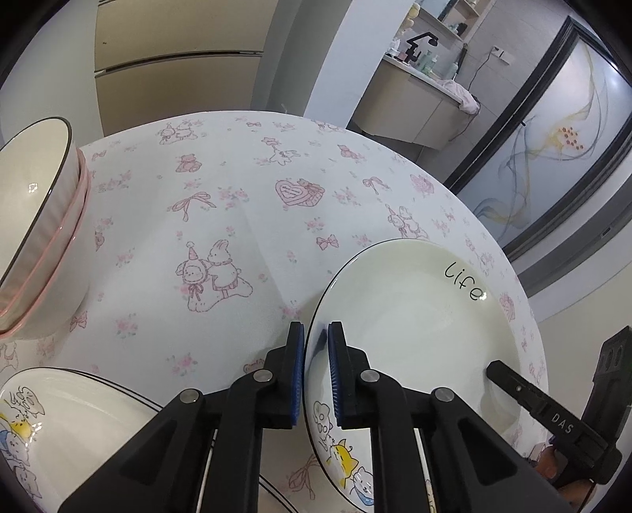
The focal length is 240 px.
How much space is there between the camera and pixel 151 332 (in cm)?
11.2

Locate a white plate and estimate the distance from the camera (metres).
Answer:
(415,316), 0.171 metres

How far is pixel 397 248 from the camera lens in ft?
0.544

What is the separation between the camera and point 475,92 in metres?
1.046

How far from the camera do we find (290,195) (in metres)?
0.201

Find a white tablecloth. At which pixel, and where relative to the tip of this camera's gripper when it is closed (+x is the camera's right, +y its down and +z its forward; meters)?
[245,190], offset (-0.058, -0.098, 0.057)

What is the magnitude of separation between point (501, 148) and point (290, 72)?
1.384m

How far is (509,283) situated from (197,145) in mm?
425

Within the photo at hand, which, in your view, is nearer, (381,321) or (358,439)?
(358,439)

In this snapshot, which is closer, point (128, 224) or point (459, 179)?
point (128, 224)

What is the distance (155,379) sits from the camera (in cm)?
10.1

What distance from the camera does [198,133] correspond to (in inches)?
8.28

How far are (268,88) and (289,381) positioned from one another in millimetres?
1417

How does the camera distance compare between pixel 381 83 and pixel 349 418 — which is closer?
pixel 349 418

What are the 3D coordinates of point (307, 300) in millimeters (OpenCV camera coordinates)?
(-5, 23, 157)

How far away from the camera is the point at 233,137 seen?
222 mm

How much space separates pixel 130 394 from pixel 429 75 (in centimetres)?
186.7

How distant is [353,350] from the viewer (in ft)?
0.317

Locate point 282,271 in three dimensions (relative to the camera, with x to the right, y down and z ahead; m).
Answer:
(-0.022, 0.004, 0.161)
